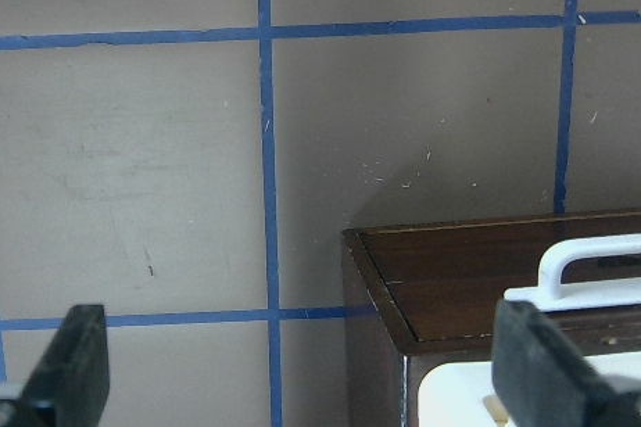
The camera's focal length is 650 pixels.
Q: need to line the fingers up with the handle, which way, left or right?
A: Right
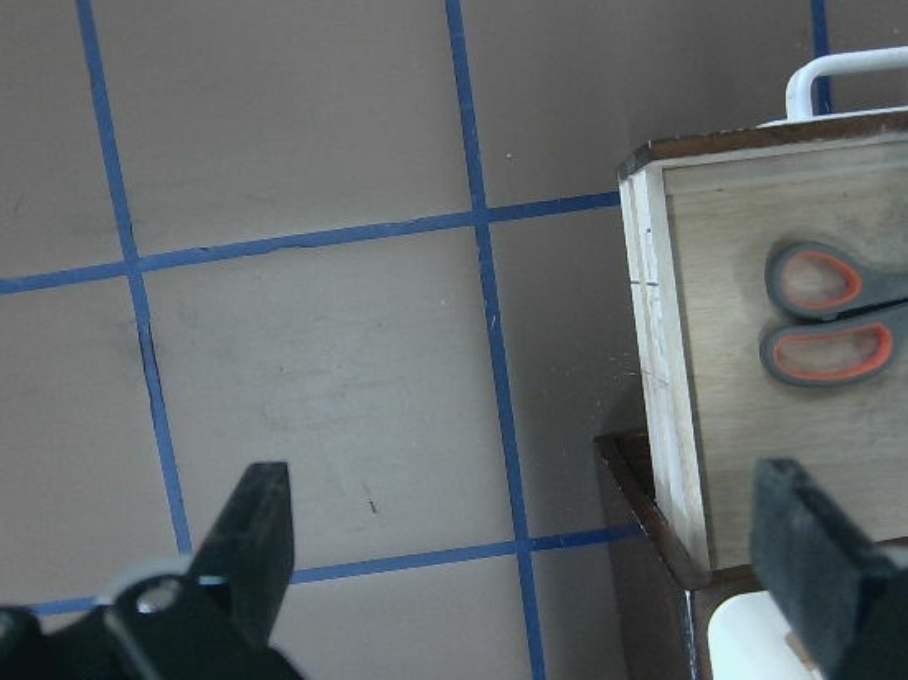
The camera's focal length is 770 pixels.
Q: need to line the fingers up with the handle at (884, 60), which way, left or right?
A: Right
